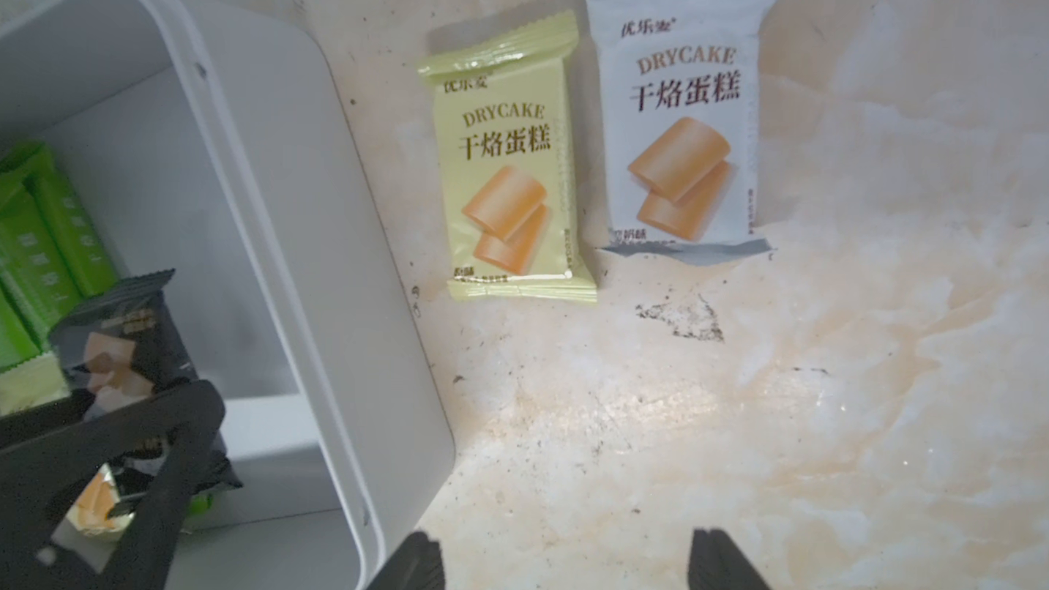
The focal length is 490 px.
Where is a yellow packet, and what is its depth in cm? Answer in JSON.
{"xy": [498, 84], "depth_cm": 15.4}
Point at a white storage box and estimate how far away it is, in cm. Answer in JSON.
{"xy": [229, 198], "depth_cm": 13.4}
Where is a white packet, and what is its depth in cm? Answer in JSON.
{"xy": [678, 5], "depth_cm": 14.1}
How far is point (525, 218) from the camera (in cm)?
16.0
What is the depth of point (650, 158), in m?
0.147
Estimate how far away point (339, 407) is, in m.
0.149
